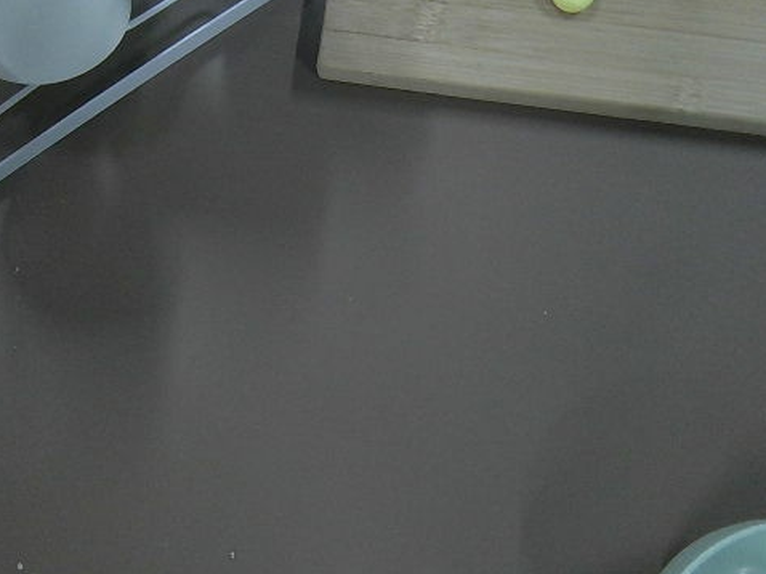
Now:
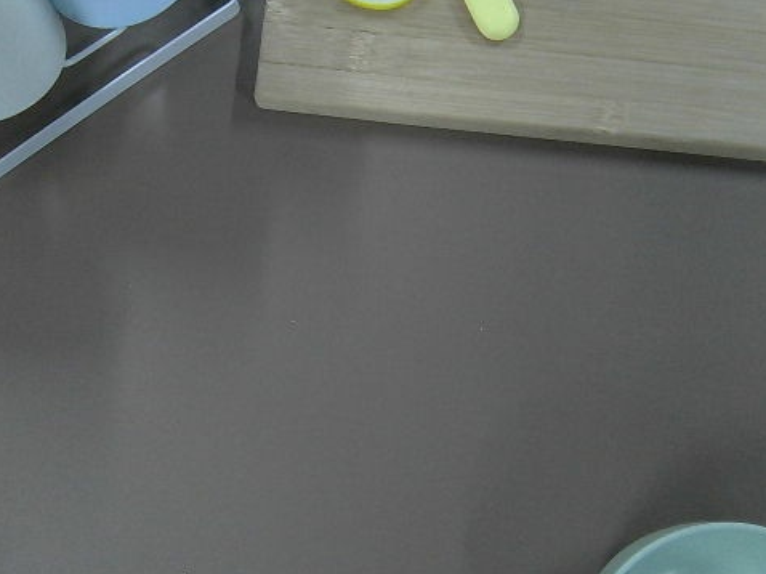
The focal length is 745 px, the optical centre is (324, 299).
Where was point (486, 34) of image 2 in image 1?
[560, 6]
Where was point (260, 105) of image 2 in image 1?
[322, 74]
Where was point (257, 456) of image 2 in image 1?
[309, 436]
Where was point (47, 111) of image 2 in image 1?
[102, 77]
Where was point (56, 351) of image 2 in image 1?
[107, 323]
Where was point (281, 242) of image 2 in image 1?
[339, 218]
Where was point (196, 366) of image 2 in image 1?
[249, 342]
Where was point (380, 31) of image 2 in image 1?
[449, 0]
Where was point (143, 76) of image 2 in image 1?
[201, 43]
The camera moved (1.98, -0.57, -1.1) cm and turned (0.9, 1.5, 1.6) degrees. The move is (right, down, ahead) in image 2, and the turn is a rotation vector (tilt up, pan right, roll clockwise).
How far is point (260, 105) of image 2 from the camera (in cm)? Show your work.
Match in image 1: (322, 74)
Lens distortion: small
Corrected for the turn = (322, 74) rotated by (-0.9, -1.5, -1.6) degrees = (296, 87)
Shift in x = 296 − 260 = 36 px
Pixels from centre = 296 − 324 = -28 px
Depth = (focal length × move right − pixels from centre × move ahead) / shift = (745 × 1.98 − (-28) × (-1.1)) / 36 = (1475.1 − 30.8) / 36 = 1444.3 / 36 = 40.1 cm
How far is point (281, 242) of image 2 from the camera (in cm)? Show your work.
Match in image 1: (339, 218)
Lens distortion: small
Corrected for the turn = (339, 218) rotated by (-0.9, -1.5, -1.6) degrees = (317, 230)
Shift in x = 317 − 281 = 36 px
Pixels from centre = 317 − 324 = -7 px
Depth = (focal length × move right − pixels from centre × move ahead) / shift = (745 × 1.98 − (-7) × (-1.1)) / 36 = (1475.1 − 7.7) / 36 = 1467.4 / 36 = 40.8 cm
